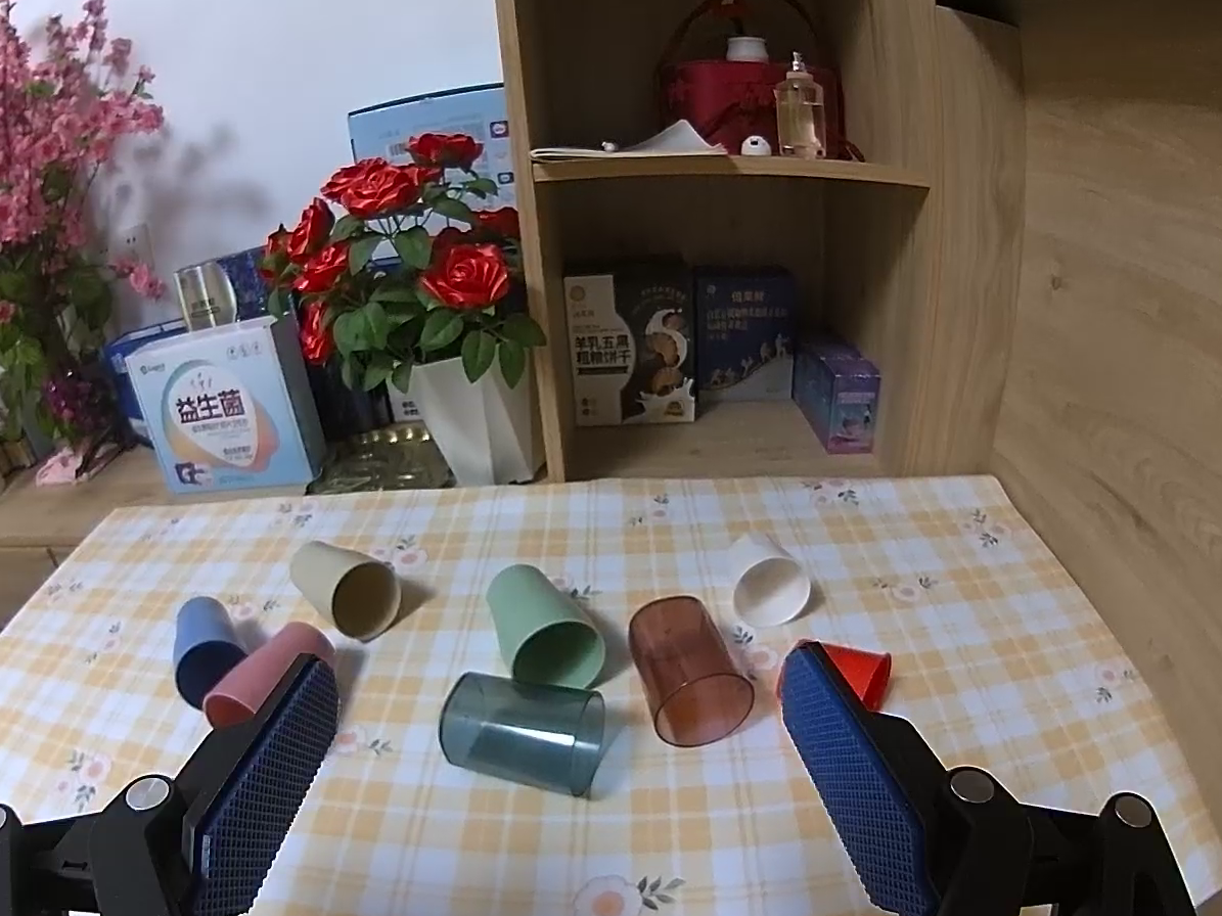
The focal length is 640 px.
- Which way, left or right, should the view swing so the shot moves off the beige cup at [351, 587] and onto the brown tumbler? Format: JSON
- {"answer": "right"}
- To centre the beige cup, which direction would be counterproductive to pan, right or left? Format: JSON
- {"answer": "right"}
